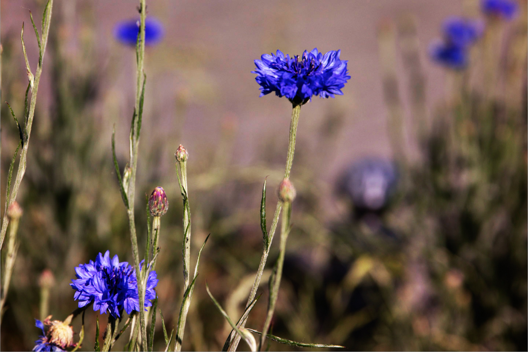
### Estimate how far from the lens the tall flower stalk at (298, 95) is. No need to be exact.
Approx. 28 cm.

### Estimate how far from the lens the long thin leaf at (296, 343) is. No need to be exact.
Approx. 27 cm.

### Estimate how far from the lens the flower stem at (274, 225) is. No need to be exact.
Approx. 27 cm.

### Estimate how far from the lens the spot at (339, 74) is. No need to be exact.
Approx. 29 cm.

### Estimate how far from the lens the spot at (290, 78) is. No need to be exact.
Approx. 28 cm.

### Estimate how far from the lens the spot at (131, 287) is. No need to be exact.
Approx. 28 cm.

